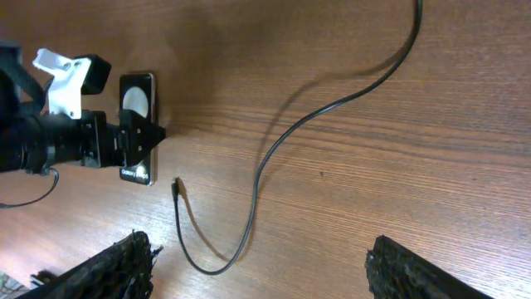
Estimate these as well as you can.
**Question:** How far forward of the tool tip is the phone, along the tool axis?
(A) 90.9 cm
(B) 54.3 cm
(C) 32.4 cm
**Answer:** C

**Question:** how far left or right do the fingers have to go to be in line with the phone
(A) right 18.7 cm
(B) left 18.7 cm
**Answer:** B

